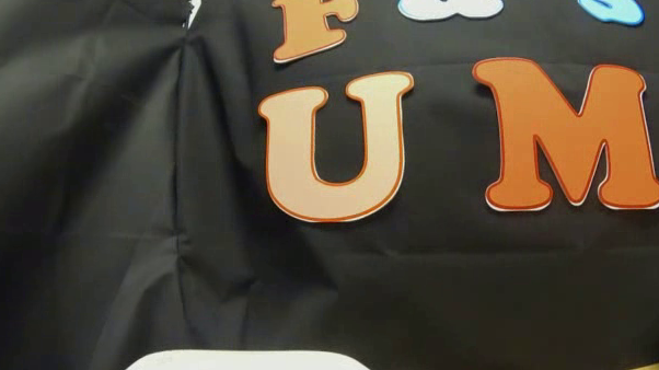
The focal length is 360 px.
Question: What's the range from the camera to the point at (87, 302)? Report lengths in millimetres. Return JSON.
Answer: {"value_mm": 574}

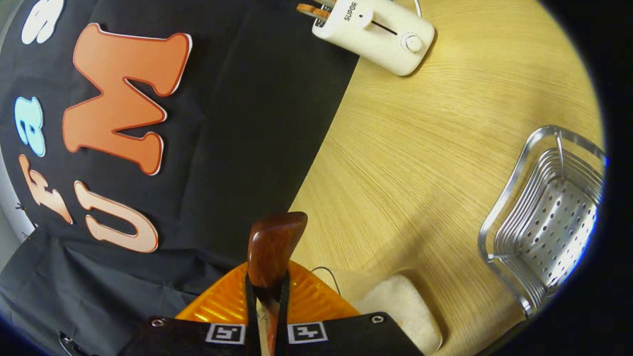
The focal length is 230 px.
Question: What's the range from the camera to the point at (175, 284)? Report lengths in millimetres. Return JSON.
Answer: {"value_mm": 733}

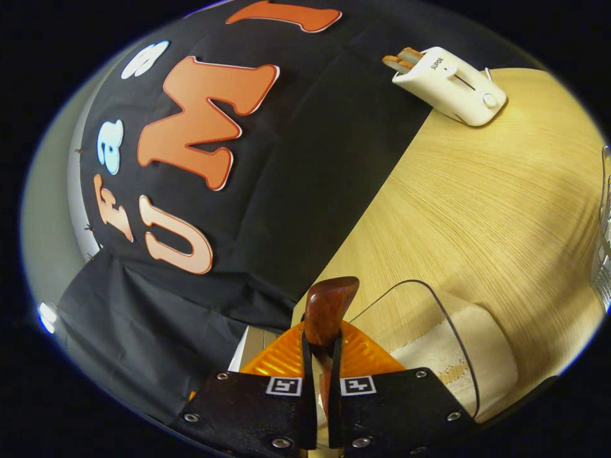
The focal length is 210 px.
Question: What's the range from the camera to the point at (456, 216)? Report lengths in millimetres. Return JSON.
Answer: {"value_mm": 230}

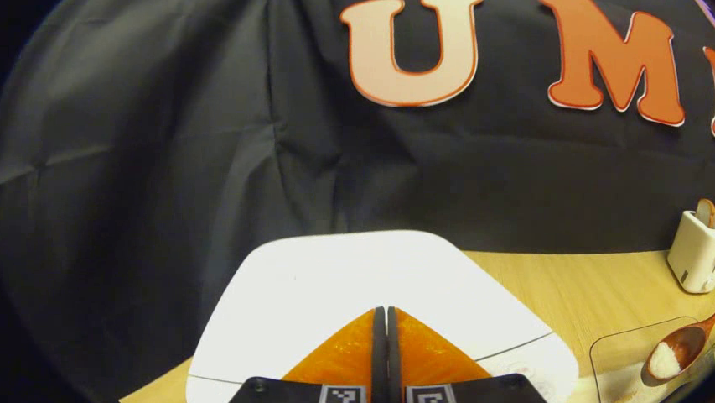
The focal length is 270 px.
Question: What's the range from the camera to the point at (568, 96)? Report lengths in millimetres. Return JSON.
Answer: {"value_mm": 374}

